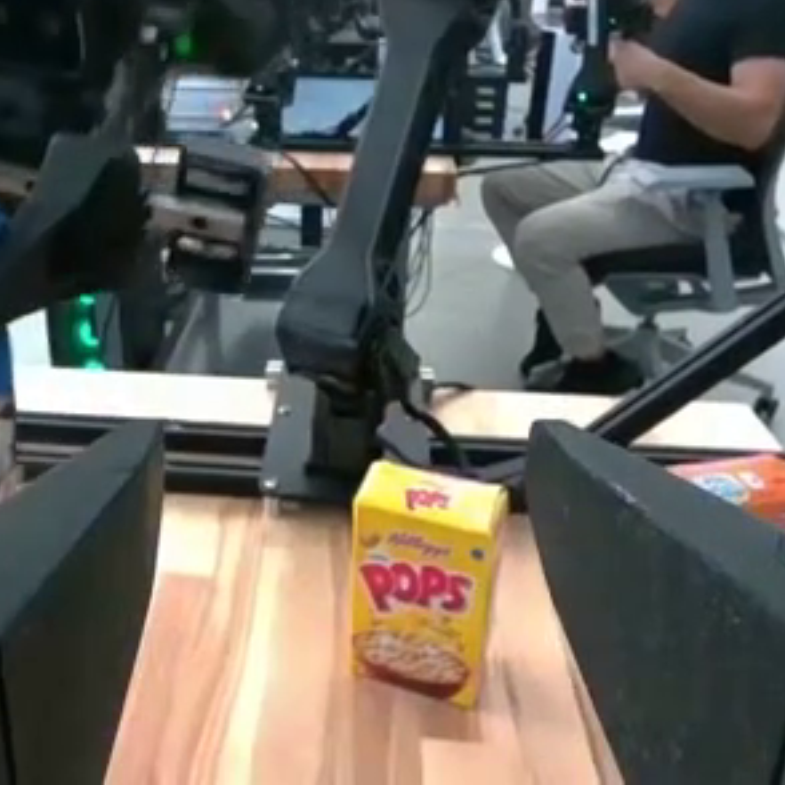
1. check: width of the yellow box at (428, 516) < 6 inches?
yes
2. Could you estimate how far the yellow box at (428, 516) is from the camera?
roughly 17.4 inches
